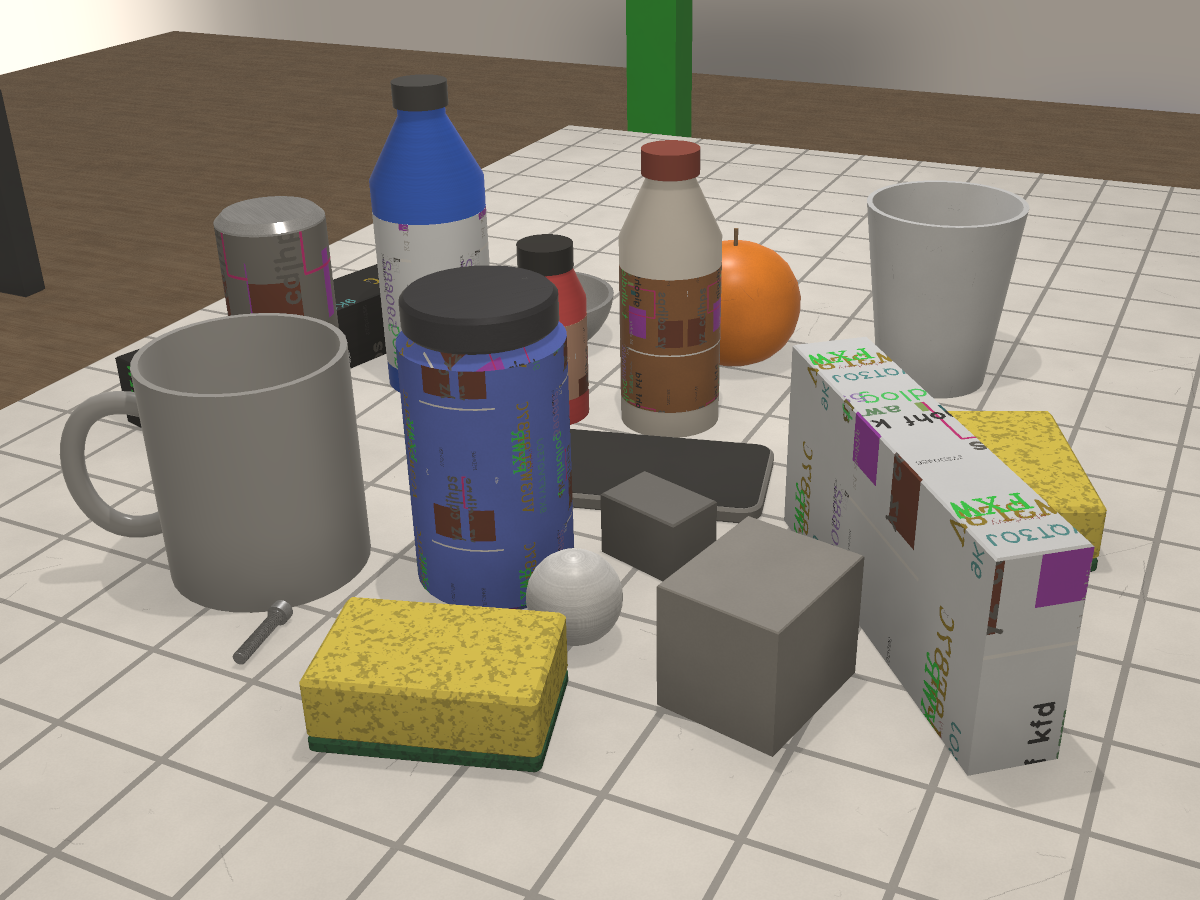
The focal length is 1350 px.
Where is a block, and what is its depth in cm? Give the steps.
Position in the image: (656, 524)
Edges: (636, 568), (672, 483)
Size in the image = √((672 − 636)² + (568 − 483)²) = 92 px
Physical size ≈ 4.2 cm
Distance = focal length × physical size ÷ size in the image = 1350 × 4.2 ÷ 92 = 61.6 cm
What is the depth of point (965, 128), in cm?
452.1
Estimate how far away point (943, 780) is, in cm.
48.1
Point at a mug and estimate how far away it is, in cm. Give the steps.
Position in the image: (241, 459)
Edges: (66, 484), (359, 450)
Size in the image = √((359 − 66)² + (484 − 450)²) = 295 px
Physical size ≈ 12.7 cm
Distance = focal length × physical size ÷ size in the image = 1350 × 12.7 ÷ 295 = 58.1 cm
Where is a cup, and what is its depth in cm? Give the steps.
Position in the image: (942, 277)
Edges: (871, 268), (1003, 302)
Size in the image = √((1003 − 871)² + (302 − 268)²) = 136 px
Physical size ≈ 7.3 cm
Distance = focal length × physical size ÷ size in the image = 1350 × 7.3 ÷ 136 = 72.5 cm
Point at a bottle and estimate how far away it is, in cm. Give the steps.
Position in the image: (670, 298)
Edges: (670, 140), (670, 436)
Size in the image = 436 − 140 = 296 px
Physical size ≈ 15.4 cm
Distance = focal length × physical size ÷ size in the image = 1350 × 15.4 ÷ 296 = 70.2 cm
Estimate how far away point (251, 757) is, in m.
0.500
